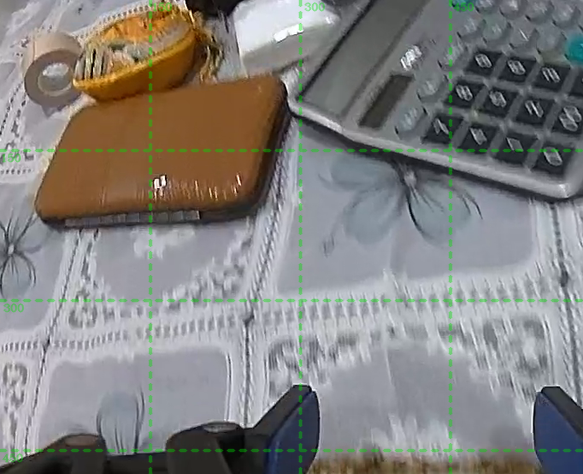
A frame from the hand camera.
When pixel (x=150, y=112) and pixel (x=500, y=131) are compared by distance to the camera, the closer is pixel (x=500, y=131).
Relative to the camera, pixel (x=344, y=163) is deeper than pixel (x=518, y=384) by 9.0 centimeters.
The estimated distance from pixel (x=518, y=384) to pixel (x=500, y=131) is 10.7 centimeters.
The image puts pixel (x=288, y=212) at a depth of 28.9 centimeters.
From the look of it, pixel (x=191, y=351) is 26.1 centimeters from the camera.
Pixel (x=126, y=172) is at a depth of 32.7 centimeters.
